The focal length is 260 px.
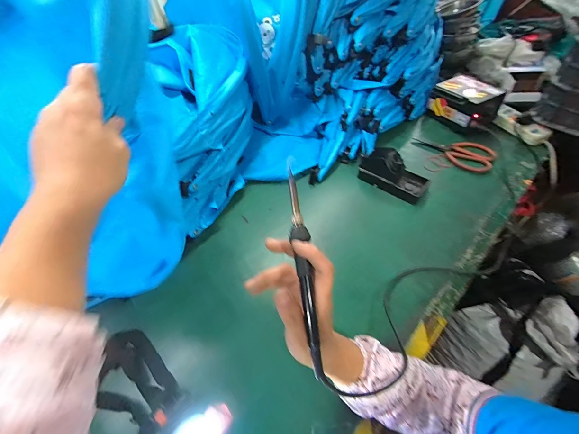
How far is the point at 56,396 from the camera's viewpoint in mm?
147

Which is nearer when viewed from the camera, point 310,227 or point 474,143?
point 310,227

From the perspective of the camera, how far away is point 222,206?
0.604 metres

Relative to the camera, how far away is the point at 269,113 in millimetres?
703

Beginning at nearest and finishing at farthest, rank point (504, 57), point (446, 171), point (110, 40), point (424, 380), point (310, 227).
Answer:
1. point (110, 40)
2. point (424, 380)
3. point (310, 227)
4. point (446, 171)
5. point (504, 57)

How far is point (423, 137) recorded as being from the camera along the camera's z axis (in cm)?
76.7

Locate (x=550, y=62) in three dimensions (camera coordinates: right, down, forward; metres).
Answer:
(0.577, -0.342, 0.585)

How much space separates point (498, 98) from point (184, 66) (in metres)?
0.706

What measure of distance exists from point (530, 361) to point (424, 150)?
0.623 m

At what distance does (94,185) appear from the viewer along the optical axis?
21.5 cm

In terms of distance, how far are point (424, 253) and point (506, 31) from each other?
2.136 feet

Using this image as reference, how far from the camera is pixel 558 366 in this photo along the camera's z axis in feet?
2.136

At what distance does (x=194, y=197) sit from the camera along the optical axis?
1.830 feet

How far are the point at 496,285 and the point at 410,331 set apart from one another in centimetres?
52.7

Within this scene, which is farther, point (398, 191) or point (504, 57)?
point (504, 57)

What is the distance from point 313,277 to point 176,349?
326 millimetres

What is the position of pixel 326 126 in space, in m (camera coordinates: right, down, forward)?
(0.099, -0.241, 0.706)

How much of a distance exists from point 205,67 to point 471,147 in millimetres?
659

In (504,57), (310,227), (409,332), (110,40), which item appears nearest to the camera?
(110,40)

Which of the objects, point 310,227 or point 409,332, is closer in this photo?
point 409,332

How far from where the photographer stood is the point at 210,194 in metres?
0.581

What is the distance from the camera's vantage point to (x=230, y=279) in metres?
0.533

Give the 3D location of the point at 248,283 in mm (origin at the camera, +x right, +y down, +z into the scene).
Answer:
(-47, 76, 303)
